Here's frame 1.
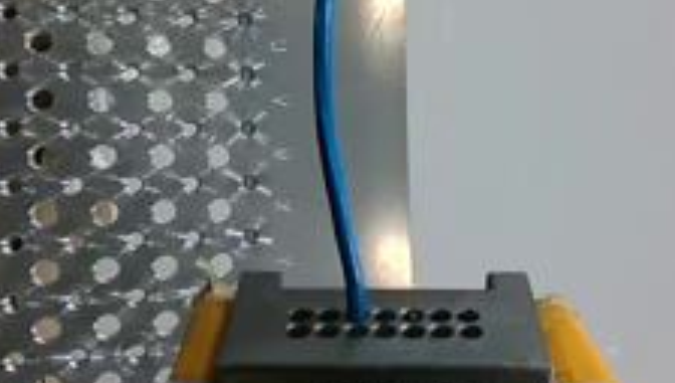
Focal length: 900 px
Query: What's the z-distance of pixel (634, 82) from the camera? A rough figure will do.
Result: 0.37 meters
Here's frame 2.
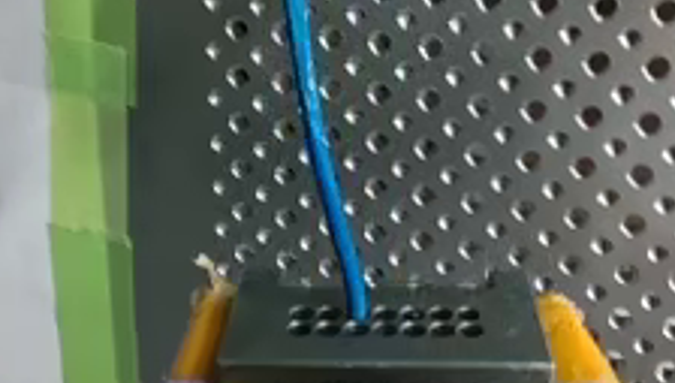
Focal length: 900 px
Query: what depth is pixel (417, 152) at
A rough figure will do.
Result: 0.35 meters
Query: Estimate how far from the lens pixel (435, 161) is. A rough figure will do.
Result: 0.35 meters
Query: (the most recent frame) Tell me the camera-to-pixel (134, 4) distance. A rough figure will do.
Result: 0.37 meters
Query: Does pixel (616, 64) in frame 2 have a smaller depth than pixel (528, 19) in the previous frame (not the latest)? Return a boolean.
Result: True
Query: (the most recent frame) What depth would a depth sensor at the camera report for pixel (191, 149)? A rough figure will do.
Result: 0.39 meters
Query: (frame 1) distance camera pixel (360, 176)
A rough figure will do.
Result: 0.34 meters
